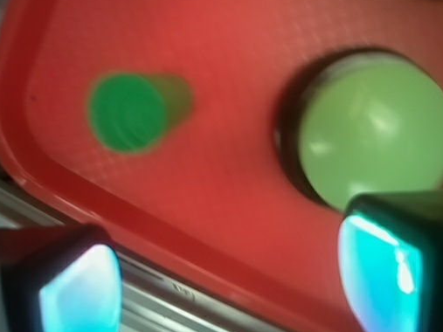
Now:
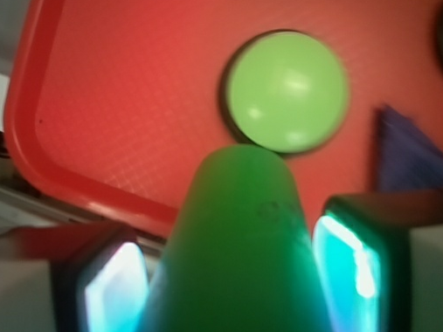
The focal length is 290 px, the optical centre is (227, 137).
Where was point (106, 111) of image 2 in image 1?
hidden
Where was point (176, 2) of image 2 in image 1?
out of view
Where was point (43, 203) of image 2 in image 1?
[25, 199]
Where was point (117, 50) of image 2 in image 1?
[149, 22]
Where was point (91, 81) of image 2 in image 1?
[107, 58]
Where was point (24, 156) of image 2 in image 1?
[7, 143]
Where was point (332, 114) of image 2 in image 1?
[425, 176]
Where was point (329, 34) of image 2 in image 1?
[430, 61]
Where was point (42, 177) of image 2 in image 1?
[27, 173]
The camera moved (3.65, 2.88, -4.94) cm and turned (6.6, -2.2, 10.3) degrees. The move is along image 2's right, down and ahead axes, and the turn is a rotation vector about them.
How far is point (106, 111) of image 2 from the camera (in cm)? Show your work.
In image 1: hidden, so can't triangulate
Depth ≈ 21.5 cm
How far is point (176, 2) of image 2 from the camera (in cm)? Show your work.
In image 1: out of view, so can't triangulate
Depth ≈ 20.4 cm
